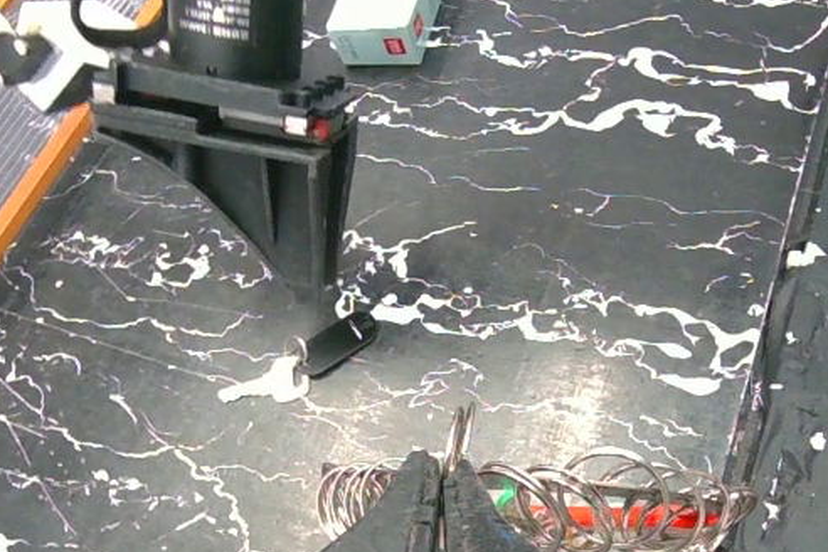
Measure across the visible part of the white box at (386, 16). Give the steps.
Actual span ≈ 6.6 cm
Endpoints: (330, 16), (435, 16)
Span in the image = 435 - 330 = 105 px
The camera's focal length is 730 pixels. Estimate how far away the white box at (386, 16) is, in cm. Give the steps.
Distance from the camera = focal length * actual span / span in the image = 730 * 6.6 / 105 = 45.9 cm
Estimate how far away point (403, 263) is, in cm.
40.3
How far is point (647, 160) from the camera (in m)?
0.392
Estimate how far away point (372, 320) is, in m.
0.392
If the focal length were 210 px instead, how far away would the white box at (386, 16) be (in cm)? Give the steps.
Distance from the camera = focal length * actual span / span in the image = 210 * 6.6 / 105 = 13.2 cm
